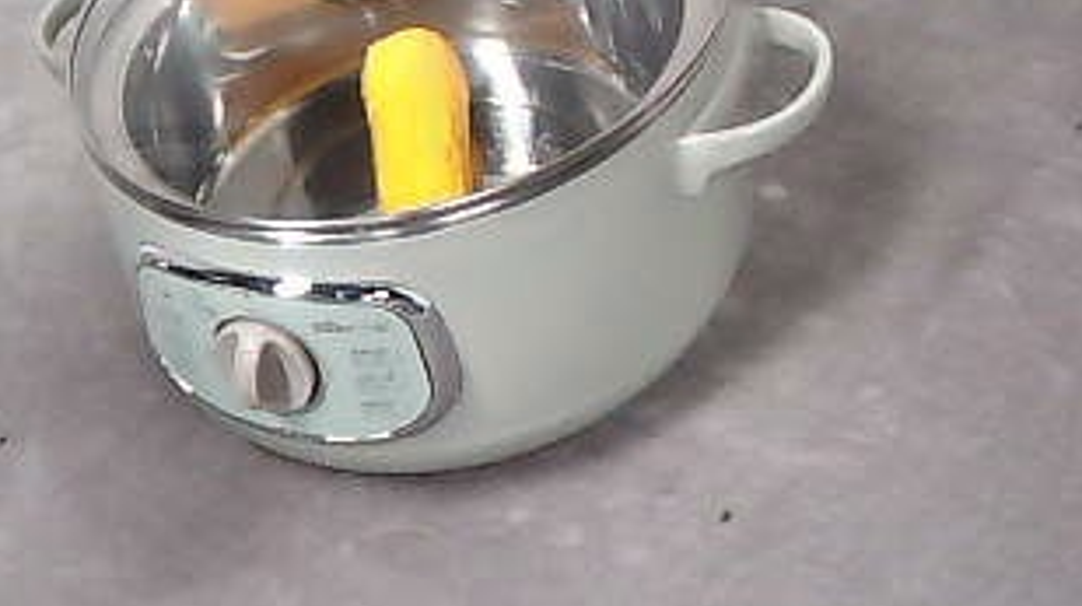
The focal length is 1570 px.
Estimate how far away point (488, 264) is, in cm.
49.6
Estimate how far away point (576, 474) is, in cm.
58.3
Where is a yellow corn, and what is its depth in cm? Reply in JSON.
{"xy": [411, 82], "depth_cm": 59.8}
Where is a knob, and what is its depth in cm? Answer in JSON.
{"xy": [271, 366], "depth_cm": 52.1}
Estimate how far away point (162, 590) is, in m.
0.59
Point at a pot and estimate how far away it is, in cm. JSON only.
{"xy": [355, 331], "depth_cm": 50.7}
